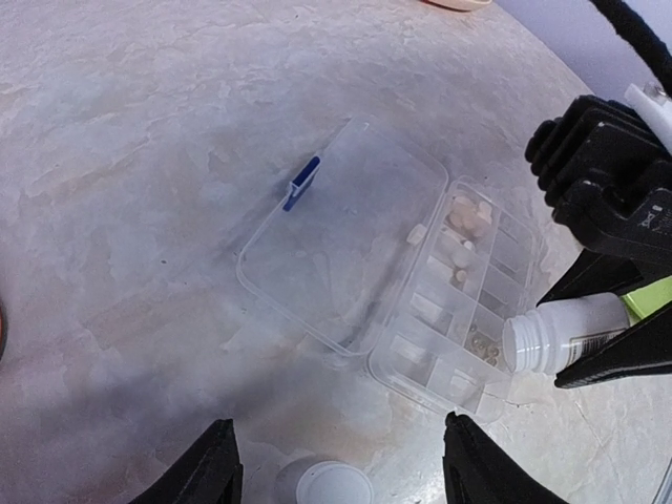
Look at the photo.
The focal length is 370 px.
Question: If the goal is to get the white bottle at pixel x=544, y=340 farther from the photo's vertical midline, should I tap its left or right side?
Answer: left

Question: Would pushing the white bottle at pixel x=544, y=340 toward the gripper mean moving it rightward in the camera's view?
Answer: no

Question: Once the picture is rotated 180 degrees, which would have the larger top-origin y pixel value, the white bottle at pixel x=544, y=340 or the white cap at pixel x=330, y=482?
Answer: the white bottle

